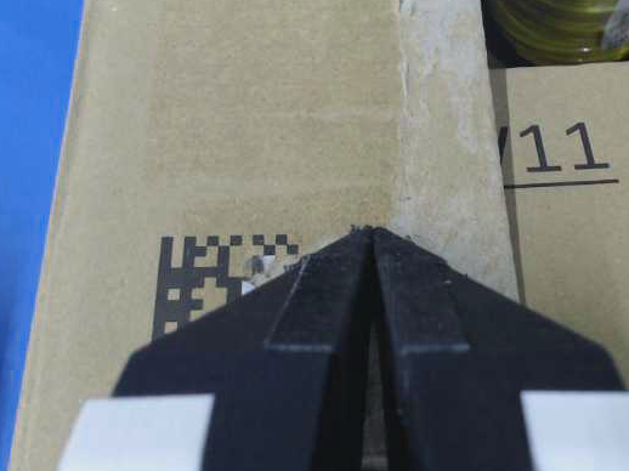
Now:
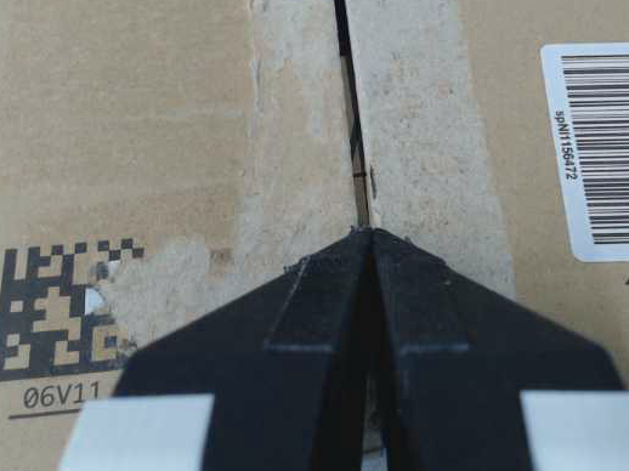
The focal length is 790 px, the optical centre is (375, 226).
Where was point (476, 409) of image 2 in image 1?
on the gripper
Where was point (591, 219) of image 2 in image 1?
moved
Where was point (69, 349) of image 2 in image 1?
hidden
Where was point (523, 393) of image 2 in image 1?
on the gripper
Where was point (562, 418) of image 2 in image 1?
on the gripper
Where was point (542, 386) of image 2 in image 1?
on the gripper
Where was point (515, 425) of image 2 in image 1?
on the gripper
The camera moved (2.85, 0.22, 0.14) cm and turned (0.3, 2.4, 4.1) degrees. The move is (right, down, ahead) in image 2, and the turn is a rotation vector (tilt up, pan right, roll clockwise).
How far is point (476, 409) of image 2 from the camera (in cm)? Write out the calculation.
In image 1: it moves with the camera, so can't triangulate
Depth ≈ 7.3 cm
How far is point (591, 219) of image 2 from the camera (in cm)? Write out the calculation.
In image 1: it moved, so can't triangulate
Depth ≈ 17.1 cm
